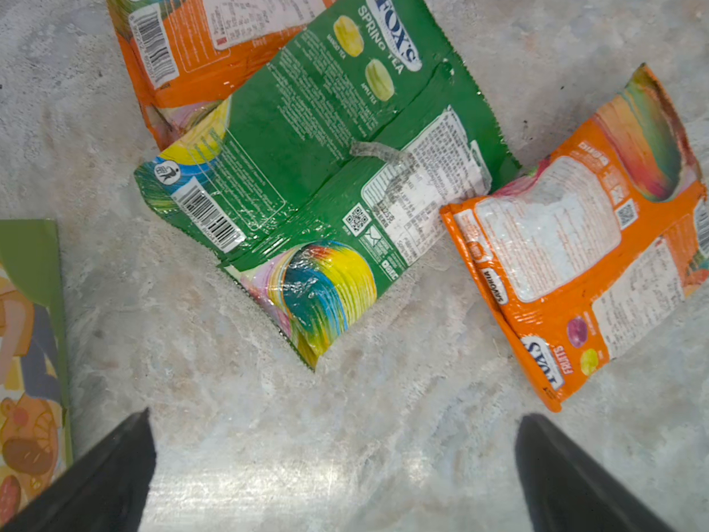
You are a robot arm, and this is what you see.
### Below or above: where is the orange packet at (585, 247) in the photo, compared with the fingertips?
Above.

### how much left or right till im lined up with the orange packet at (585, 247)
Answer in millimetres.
132 mm right.

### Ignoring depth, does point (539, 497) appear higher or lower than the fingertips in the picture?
Lower.

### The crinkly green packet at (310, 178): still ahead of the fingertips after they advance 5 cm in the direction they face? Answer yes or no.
Yes.

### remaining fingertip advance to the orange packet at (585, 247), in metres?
0.108 m.

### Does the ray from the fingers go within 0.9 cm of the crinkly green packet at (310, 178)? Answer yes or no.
No.

